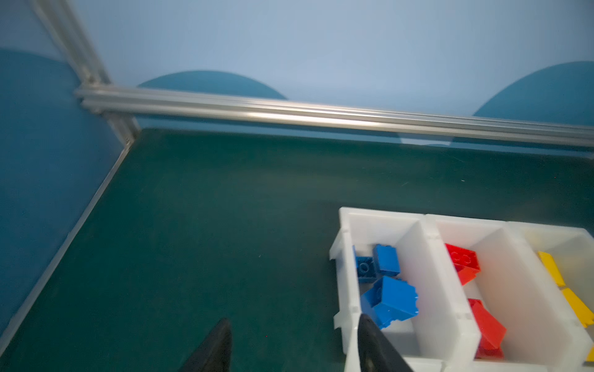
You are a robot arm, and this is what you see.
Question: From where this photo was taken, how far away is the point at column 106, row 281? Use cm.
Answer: Looks like 27.7 cm.

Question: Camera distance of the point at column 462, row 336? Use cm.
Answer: It's 20.7 cm away.

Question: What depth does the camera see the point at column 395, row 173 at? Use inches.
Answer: Depth: 17.1 in.

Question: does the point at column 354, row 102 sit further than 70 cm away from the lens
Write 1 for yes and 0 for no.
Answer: 0

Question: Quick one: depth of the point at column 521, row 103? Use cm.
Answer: Around 43.5 cm.

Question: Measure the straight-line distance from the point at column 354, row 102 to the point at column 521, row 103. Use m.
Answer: About 0.351 m apart.

